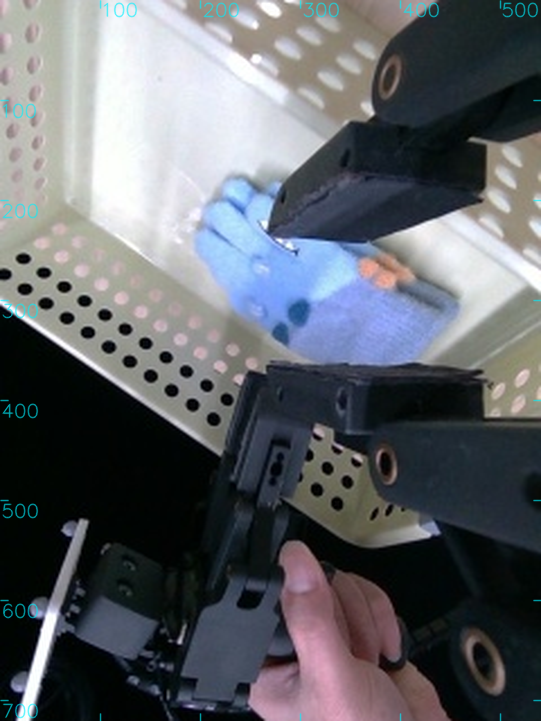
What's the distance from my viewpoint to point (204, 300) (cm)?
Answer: about 32.2 centimetres
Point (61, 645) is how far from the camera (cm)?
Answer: about 72.9 centimetres
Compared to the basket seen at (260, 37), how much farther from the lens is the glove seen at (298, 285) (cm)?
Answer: about 10.8 centimetres
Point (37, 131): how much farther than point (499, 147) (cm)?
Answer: about 9.7 centimetres
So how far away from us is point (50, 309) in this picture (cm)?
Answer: about 28.5 centimetres
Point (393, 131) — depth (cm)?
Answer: about 6.3 centimetres
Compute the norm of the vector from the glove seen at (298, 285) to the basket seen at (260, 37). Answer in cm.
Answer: about 12.1 centimetres
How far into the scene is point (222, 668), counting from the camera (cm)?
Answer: about 18.5 centimetres
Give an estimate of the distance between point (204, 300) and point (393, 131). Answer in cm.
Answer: about 26.6 centimetres
